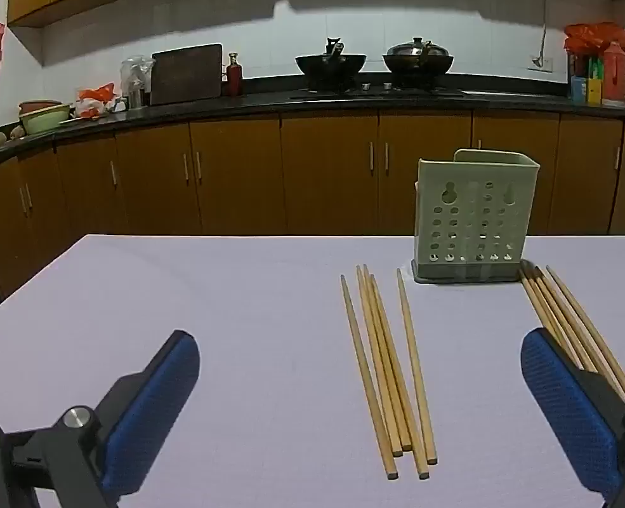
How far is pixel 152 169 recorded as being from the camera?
5.201 ft

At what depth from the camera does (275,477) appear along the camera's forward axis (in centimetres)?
23.0

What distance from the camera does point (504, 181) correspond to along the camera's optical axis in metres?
0.374

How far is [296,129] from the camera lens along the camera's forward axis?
1.476 meters

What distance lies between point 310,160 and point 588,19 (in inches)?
75.23

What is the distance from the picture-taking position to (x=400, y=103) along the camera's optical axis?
139.9 cm

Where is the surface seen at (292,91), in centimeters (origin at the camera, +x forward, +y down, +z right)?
(180.2, -79.5, -11.1)

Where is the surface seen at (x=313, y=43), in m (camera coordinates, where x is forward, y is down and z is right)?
(1.826, -1.090, -0.018)

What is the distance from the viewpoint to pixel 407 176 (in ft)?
5.005

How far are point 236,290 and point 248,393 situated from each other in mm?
169

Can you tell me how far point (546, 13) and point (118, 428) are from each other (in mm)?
2470

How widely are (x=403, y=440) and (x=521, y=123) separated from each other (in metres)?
1.545

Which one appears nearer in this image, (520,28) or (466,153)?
(466,153)

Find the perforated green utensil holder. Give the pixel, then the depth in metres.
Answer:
(474, 219), 0.400 metres

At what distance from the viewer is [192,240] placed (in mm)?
596

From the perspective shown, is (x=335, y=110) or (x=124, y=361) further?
(x=335, y=110)

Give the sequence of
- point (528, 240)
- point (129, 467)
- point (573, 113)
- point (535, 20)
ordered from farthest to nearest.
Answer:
point (535, 20), point (573, 113), point (528, 240), point (129, 467)

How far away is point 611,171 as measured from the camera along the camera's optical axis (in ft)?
4.664
